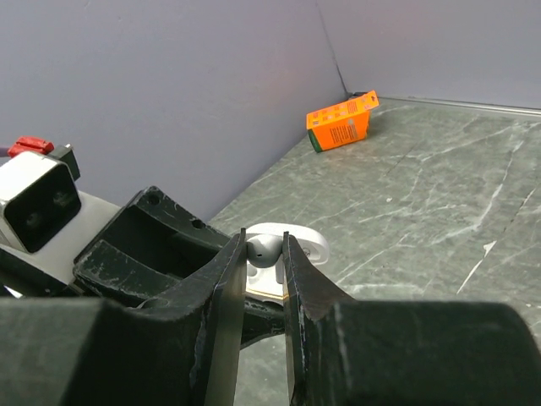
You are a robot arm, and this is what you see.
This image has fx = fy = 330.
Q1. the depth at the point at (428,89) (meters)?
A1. I'd estimate 0.754 m.

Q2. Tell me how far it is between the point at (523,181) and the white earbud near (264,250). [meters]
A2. roughly 0.544 m

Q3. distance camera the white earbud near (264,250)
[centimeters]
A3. 12.0 cm from the camera.

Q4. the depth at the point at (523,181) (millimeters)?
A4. 504 mm, roughly.

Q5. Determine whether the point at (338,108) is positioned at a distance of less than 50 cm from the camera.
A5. No

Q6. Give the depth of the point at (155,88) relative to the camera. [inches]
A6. Looks like 25.3 in.

